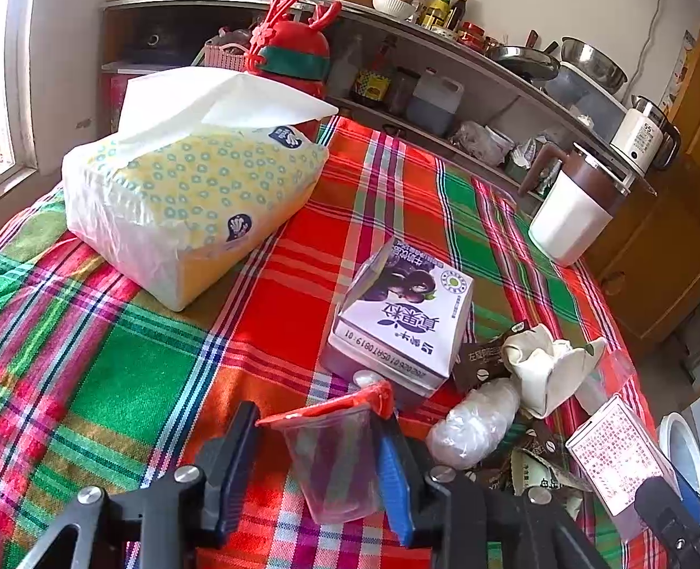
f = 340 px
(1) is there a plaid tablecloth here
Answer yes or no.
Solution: Yes.
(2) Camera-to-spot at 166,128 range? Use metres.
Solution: 0.131
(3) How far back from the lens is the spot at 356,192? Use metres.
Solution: 0.278
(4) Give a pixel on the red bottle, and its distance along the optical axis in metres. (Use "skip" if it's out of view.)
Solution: 291,56, 0.202 m
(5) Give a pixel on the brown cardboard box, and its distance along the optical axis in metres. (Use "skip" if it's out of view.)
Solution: skip
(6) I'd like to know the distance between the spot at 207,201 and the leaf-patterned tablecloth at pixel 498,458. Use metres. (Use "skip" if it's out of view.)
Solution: skip
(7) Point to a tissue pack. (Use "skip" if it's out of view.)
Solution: 192,204
